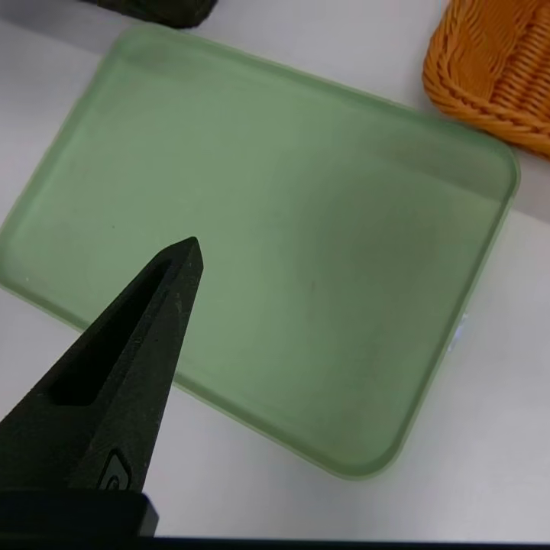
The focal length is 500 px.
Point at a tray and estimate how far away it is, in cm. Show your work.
Pixel: (339, 193)
Endpoints: (176, 382), (340, 86)
Span in pixels = sqrt((340 - 176)**2 + (382 - 86)**2) = 338 px
Real span ~ 26.9 cm
Distance from the camera = focal length * real span / span in pixels = 500 * 26.9 / 338 = 39.8 cm
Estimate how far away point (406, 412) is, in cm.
34.2
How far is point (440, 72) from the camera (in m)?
0.305
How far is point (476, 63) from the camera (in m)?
0.349
